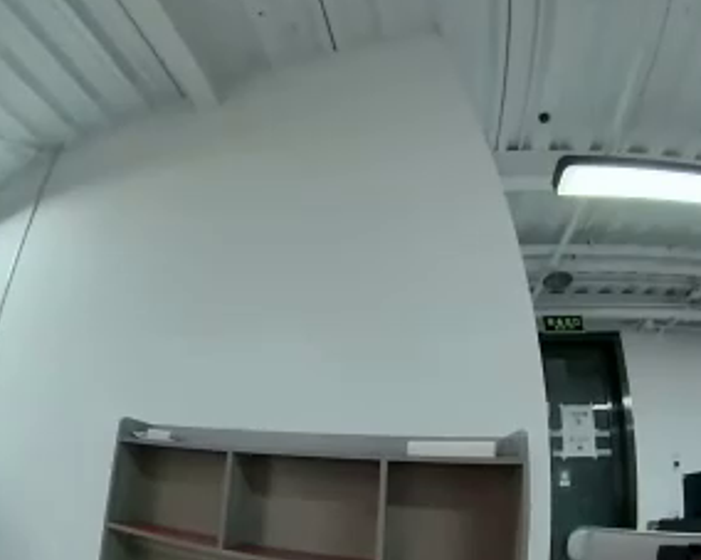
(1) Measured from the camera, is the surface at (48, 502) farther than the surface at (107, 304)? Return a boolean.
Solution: False
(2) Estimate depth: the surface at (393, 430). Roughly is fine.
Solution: From the viewpoint of this photo, the surface at (393, 430) is 79 cm away.
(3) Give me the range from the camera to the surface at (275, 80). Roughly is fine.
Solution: Relative to the camera, the surface at (275, 80) sits at a depth of 160 cm.
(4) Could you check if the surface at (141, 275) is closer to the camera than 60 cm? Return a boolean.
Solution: False
